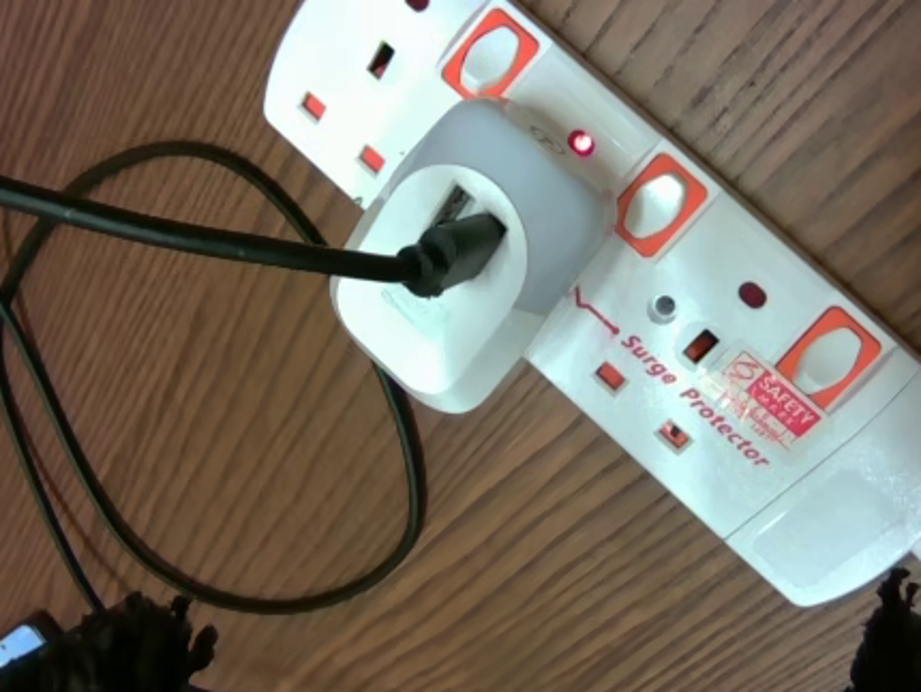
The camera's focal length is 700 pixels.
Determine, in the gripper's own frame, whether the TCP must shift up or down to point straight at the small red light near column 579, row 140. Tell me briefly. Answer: You'd move up.
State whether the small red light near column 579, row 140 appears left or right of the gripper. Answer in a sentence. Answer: The side of the gripper that the small red light near column 579, row 140 is on is the right.
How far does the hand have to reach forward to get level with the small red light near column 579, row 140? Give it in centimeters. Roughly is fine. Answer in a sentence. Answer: Along the gripper's pointing direction, the small red light near column 579, row 140 lies ahead of the fingertips by 10 centimeters.
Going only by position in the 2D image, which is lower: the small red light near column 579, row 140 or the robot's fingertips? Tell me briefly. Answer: The robot's fingertips are lower in the 2D image.
